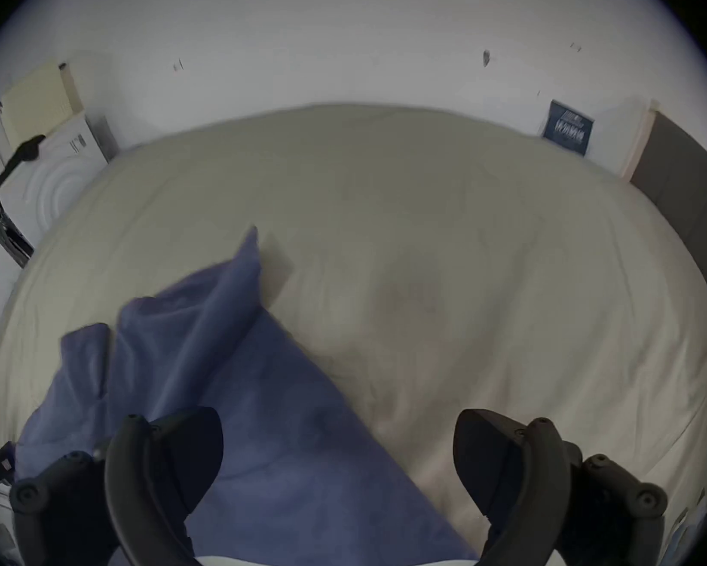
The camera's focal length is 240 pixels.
depth of the surface at (381,418)
No need to be exact.
Answer: 0.12 metres.
How far apart are the surface at (202,184) and the surface at (381,418) in real space, point to point? No need to be exact.
Answer: 0.34 metres.
What's the as-the-crow-flies distance from the surface at (499,231) to the surface at (145,245)? No need to be exact.
Answer: 0.37 metres.
The surface at (492,204) and the surface at (320,102): which one is nearer to the camera?
Answer: The surface at (492,204).
Which object, the surface at (202,184) or the surface at (274,250), has more distance to the camera?
Answer: The surface at (202,184).
Give an estimate of the distance between the surface at (274,250) and the surface at (320,102). No need to be exact.
Answer: 0.53 metres.
